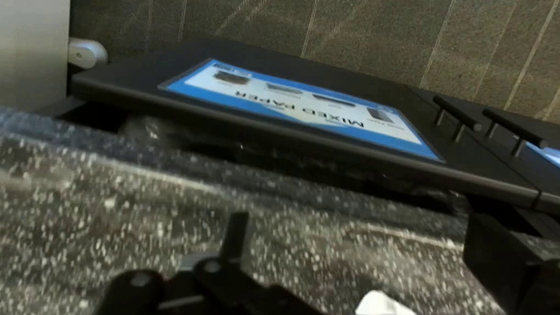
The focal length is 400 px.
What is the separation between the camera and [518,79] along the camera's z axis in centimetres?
97.9

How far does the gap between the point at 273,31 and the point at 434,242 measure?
0.84 m

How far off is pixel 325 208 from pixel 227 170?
0.184 feet

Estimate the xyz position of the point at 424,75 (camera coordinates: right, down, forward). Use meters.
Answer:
(0.352, -0.200, 0.988)

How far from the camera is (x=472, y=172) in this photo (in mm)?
393

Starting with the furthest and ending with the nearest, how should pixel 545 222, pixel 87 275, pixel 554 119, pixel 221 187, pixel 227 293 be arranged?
pixel 554 119, pixel 545 222, pixel 87 275, pixel 221 187, pixel 227 293

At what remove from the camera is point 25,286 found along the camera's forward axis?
0.23 meters

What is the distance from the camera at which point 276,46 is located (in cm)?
98.5

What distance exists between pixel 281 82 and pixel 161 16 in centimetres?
54.8

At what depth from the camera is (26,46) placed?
32.70 inches

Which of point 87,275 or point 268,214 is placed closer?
point 268,214

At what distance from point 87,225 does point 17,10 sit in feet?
2.48

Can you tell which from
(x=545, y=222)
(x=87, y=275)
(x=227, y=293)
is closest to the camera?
(x=227, y=293)

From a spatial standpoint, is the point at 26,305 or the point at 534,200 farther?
the point at 534,200

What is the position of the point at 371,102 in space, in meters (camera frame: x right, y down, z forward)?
(0.135, -0.081, 0.597)

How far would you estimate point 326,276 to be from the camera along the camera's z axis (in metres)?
0.22

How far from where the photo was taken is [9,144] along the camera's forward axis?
7.83 inches

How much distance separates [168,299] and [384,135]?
0.36 meters

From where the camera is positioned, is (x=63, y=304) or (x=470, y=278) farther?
(x=63, y=304)

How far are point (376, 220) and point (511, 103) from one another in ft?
3.15

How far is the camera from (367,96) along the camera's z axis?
0.63 metres

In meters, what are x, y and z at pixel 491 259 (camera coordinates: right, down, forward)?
(0.074, 0.036, 0.139)

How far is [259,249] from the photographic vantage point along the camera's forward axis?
21.7 centimetres
